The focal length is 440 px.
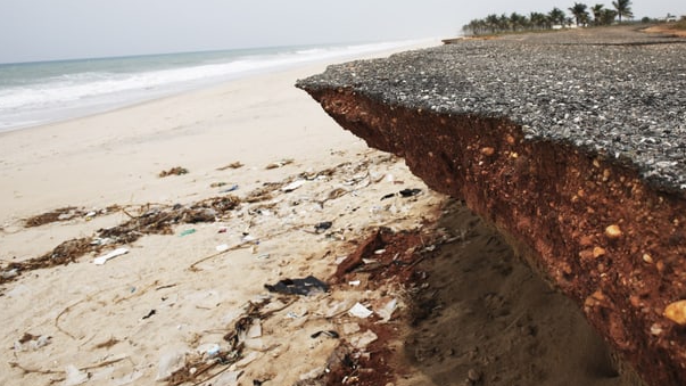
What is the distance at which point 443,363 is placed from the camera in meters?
2.79

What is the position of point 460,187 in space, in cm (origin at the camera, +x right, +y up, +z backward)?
(73, 4, -273)

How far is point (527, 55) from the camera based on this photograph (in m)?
4.98

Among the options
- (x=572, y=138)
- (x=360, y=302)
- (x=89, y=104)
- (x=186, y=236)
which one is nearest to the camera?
(x=572, y=138)

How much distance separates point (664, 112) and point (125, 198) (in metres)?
7.38

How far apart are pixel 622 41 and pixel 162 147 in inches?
386

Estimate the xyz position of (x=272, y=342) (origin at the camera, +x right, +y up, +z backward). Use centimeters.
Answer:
(-55, -115, -336)

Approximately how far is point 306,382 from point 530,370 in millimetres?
1396

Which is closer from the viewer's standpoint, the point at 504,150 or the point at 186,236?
the point at 504,150

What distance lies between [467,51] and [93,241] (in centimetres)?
531

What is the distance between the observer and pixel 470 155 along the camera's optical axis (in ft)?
7.92

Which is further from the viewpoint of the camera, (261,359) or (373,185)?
(373,185)

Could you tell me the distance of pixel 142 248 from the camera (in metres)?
5.32

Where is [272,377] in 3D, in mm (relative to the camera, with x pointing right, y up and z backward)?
(-490, -1280, -3018)

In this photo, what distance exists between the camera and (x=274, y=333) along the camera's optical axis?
3460mm

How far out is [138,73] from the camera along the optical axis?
37813 mm

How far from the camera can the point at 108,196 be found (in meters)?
7.56

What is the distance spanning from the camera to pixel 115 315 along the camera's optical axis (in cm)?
400

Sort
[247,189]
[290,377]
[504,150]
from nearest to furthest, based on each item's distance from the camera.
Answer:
[504,150] → [290,377] → [247,189]

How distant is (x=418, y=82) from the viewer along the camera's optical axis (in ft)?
10.8

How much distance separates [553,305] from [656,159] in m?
1.56

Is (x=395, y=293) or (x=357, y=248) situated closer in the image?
(x=395, y=293)

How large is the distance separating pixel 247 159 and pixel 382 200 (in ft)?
13.2
